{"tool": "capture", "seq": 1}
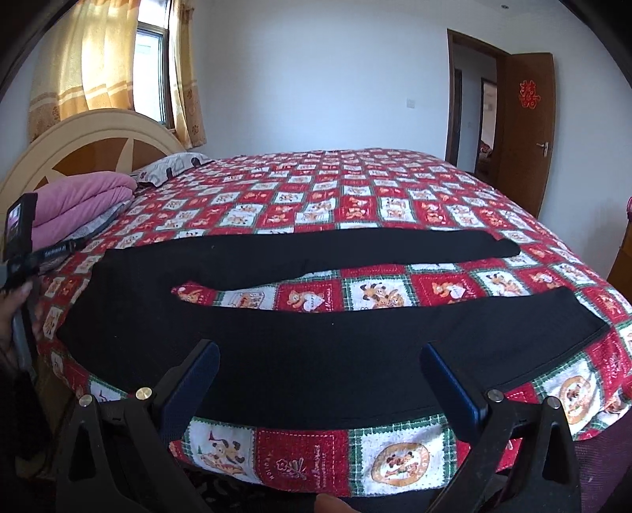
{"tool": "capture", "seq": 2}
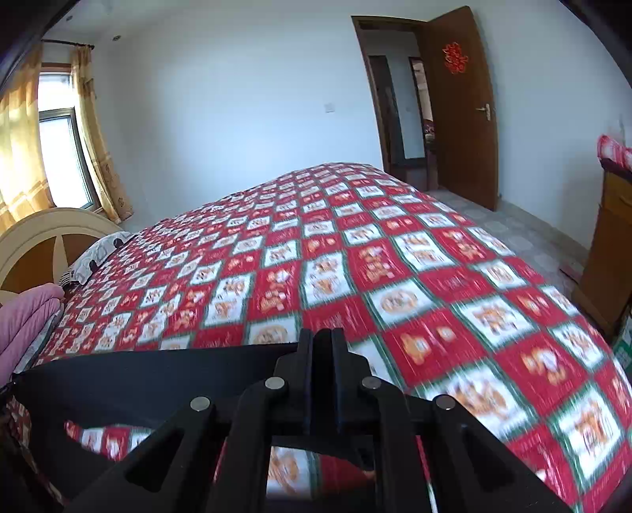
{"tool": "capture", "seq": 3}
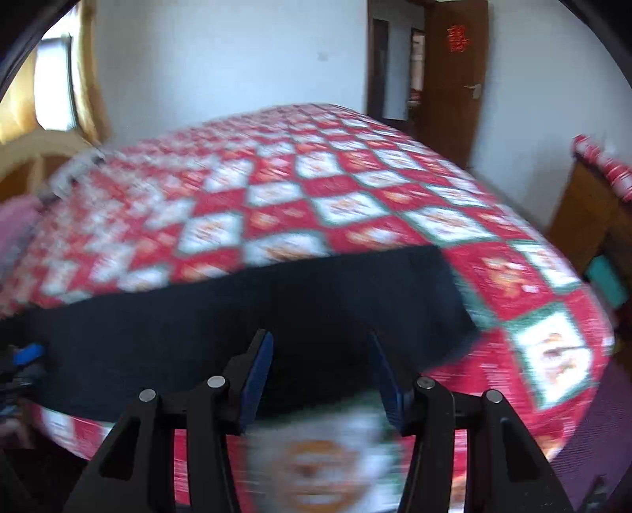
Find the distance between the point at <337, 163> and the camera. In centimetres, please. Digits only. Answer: 48.8
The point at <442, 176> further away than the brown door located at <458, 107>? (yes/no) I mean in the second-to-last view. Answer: Yes
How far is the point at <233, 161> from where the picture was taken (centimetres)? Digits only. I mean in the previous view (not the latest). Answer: 201.8
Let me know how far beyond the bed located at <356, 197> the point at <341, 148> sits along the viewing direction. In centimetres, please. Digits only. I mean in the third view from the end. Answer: 159.0
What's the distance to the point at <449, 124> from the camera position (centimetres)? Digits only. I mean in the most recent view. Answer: 189.9
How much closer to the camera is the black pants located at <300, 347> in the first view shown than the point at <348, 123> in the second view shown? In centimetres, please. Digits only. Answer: 174.7
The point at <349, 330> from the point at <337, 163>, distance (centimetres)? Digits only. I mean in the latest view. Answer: 42.3
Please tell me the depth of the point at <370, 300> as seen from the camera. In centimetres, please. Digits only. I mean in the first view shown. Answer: 29.4
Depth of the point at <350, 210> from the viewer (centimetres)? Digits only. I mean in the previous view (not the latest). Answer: 69.0
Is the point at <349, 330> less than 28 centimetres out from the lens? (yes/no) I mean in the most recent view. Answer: Yes
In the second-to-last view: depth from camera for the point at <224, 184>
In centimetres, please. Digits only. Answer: 211.7
